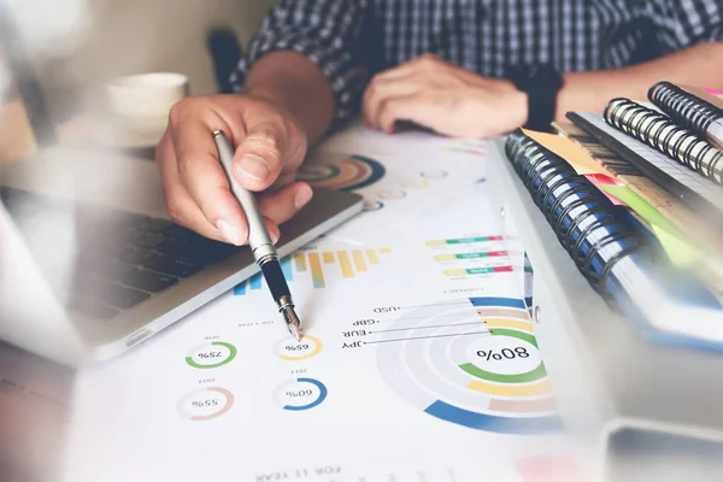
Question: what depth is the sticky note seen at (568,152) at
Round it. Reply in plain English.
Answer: Approximately 57 cm.

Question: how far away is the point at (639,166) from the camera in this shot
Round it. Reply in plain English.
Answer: It's 53 cm away.

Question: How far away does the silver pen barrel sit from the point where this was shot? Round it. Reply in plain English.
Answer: The silver pen barrel sits about 58 cm away.

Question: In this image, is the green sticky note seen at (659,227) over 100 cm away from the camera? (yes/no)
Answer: No

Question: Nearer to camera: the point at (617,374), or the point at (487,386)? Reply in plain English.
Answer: Should be the point at (617,374).

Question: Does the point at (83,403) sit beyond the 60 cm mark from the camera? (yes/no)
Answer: No

